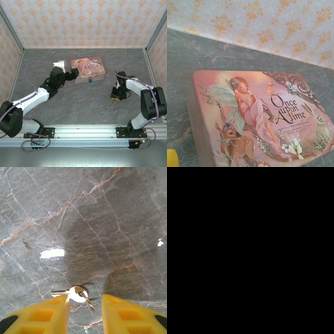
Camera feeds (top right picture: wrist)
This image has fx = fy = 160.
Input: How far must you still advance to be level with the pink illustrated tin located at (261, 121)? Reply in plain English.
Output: Measured along the approach axis, the fingertips are short of the pink illustrated tin located at (261, 121) by 13.7 cm.
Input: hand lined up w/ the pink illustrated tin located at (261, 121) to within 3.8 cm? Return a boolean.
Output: False
